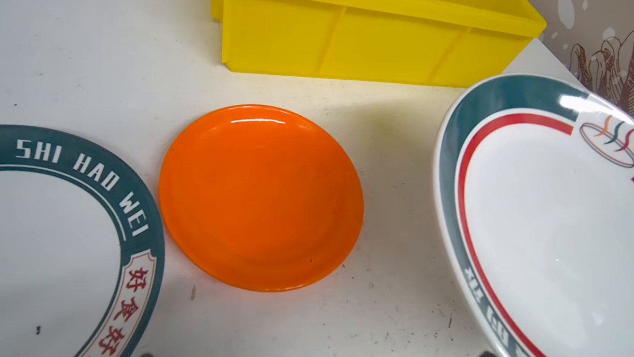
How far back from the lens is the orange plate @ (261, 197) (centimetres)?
24.7
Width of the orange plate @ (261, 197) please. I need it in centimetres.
15.0
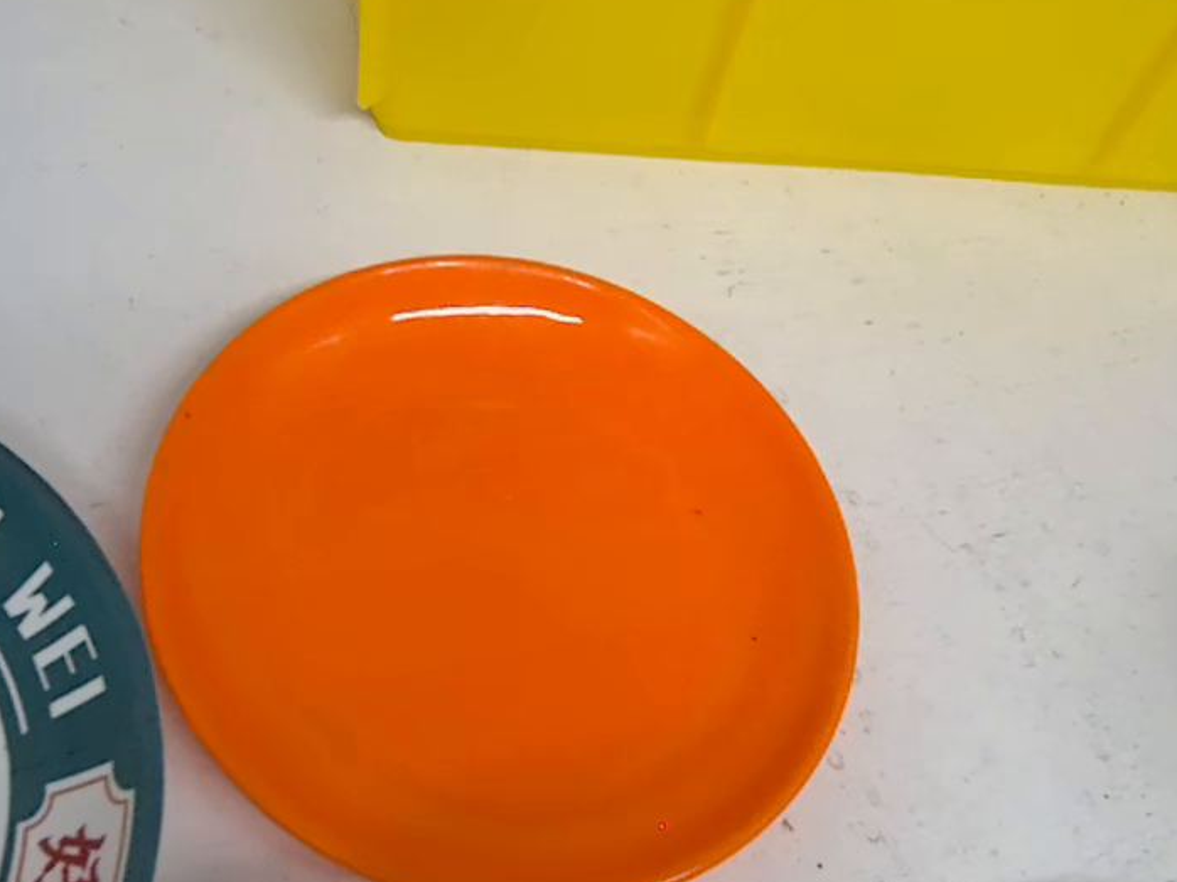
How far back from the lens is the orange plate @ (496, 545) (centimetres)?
25.5
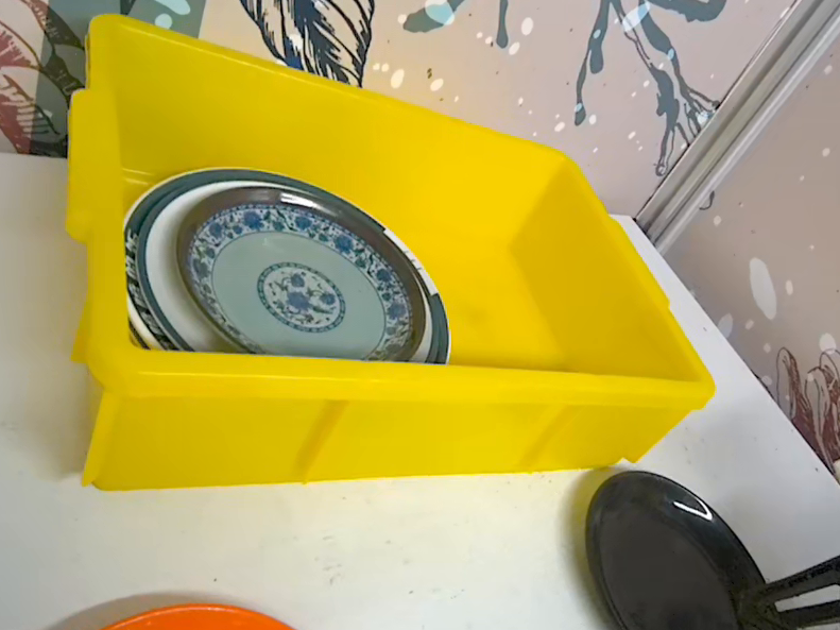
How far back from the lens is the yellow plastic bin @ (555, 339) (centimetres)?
58.1
